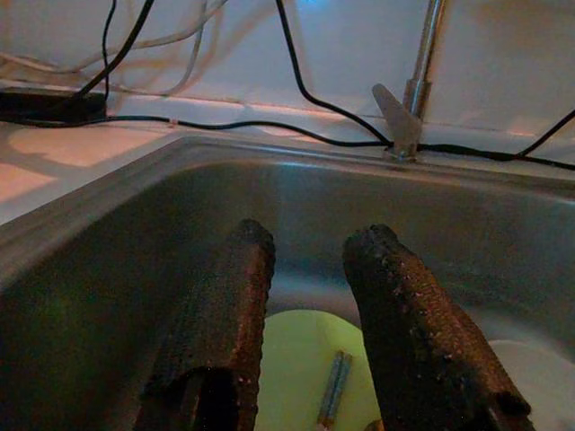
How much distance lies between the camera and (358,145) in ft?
1.482

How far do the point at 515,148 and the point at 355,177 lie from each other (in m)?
0.218

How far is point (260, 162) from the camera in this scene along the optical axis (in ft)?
1.292

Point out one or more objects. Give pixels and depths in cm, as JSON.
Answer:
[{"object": "small utensil", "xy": [332, 389], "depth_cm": 31.1}]

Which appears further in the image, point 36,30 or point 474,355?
point 36,30

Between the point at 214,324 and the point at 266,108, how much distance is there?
0.438 meters

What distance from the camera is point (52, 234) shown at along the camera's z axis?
20.9 cm

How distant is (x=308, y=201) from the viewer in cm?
40.3

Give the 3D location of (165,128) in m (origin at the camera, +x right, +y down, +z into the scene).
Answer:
(-0.158, -0.106, 0.460)

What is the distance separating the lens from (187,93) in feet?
1.586

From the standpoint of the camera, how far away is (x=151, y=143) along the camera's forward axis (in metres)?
0.404

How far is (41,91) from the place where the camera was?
0.469 metres

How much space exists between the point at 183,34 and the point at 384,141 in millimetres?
271

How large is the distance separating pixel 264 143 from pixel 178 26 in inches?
7.13

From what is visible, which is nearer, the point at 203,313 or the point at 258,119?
the point at 203,313

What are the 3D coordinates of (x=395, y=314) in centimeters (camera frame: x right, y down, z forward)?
(2.1, 2.0, 6.9)

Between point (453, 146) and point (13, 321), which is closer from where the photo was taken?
point (13, 321)

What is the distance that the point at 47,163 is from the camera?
32.0cm
